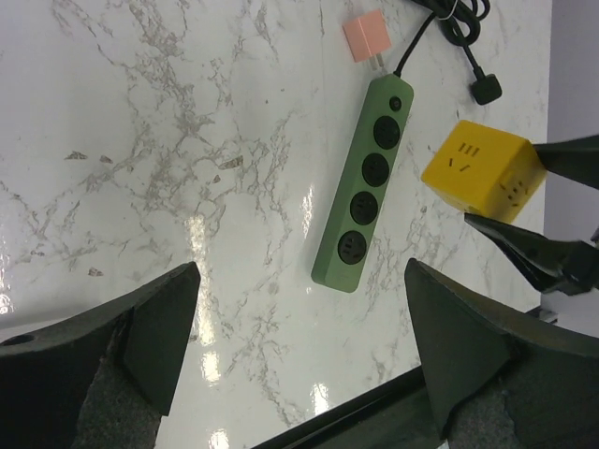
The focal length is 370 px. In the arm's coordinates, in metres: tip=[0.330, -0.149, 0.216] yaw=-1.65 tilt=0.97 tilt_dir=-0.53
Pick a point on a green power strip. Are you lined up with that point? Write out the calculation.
Green power strip: pixel (340, 261)
Spot straight below the gripper: (178, 238)
Error right in the picture ≈ 0.161 m
Error up in the picture ≈ -0.031 m
Picture right, in the arm's axes = (cos(yaw), sin(yaw)) = (cos(-1.65), sin(-1.65)) = (-0.079, -0.997)
Picture up, in the arm's axes = (-sin(yaw), cos(yaw)) = (0.997, -0.079)
Move = error right × picture right + error up × picture up = 0.161 × (-0.079, -0.997) + (-0.031) × (0.997, -0.079) = (-0.044, -0.158) m
Target = tip + move = (0.330, -0.149) + (-0.044, -0.158) = (0.286, -0.307) m
Length of the move = √((-0.044)² + (-0.158)²) = 0.164 m
Lined up (within 0.02 m)? 0.164 ≥ 0.02, so no
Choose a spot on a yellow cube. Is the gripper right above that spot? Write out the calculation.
Yellow cube: pixel (485, 170)
Spot straight below the gripper: (178, 238)
Error right in the picture ≈ 0.175 m
Error up in the picture ≈ 0.052 m
Picture right, in the arm's axes = (cos(yaw), sin(yaw)) = (cos(-1.65), sin(-1.65)) = (-0.079, -0.997)
Picture up, in the arm's axes = (-sin(yaw), cos(yaw)) = (0.997, -0.079)
Move = error right × picture right + error up × picture up = 0.175 × (-0.079, -0.997) + 0.052 × (0.997, -0.079) = (0.038, -0.179) m
Target = tip + move = (0.330, -0.149) + (0.038, -0.179) = (0.368, -0.328) m
Length of the move = √(0.038² + (-0.179)²) = 0.183 m
Lined up (within 0.02 m)? 0.183 ≥ 0.02, so no
